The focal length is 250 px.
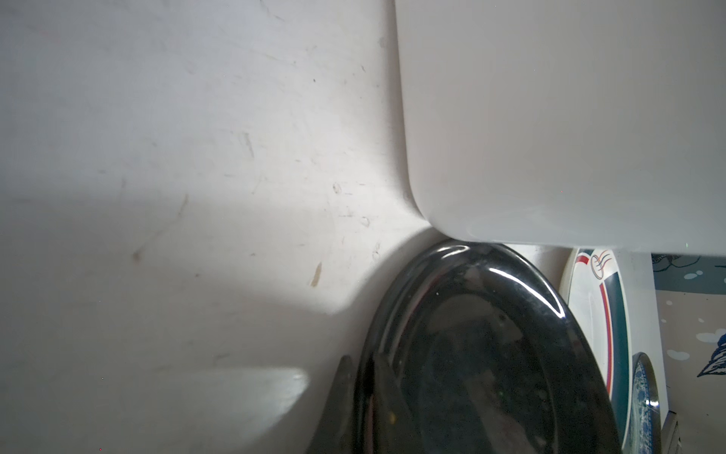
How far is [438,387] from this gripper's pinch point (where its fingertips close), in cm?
4.2

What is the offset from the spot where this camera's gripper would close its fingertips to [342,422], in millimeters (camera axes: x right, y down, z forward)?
(-4, -3, -30)

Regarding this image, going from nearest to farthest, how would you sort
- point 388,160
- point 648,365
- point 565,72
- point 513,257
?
point 565,72 < point 388,160 < point 513,257 < point 648,365

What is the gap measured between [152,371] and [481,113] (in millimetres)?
114

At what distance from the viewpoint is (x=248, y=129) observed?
8.3cm

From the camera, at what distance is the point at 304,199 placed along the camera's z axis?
0.301ft

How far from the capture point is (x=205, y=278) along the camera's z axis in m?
0.074

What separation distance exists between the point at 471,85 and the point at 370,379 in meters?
0.100

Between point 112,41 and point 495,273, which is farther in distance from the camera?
point 495,273

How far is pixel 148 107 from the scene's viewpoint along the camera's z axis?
0.069 metres

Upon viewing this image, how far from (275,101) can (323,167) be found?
26 millimetres

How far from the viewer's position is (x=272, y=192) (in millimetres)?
86

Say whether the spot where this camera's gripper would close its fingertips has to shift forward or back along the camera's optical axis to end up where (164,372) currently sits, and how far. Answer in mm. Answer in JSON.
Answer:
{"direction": "back", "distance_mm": 27}

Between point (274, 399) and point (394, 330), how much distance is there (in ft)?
0.157

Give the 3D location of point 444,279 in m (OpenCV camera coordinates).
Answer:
(0.039, 0.025, 0.119)

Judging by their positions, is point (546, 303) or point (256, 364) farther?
point (546, 303)

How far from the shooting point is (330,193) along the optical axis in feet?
0.320

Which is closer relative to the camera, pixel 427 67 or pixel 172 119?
pixel 172 119

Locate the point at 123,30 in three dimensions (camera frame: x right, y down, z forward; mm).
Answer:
(-63, -47, 67)

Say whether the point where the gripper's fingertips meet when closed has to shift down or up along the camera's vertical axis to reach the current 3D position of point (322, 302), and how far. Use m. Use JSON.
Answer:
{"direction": "up", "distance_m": 0.023}

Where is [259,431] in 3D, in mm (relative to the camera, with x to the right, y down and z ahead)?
(-32, 61, 79)

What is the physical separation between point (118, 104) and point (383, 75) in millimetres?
95

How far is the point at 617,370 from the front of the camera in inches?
9.99

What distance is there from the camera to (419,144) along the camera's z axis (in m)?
0.102

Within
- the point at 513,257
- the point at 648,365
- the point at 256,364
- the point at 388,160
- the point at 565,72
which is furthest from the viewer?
the point at 648,365

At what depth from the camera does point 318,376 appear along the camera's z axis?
91 millimetres

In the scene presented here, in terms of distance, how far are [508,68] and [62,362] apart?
0.129 metres
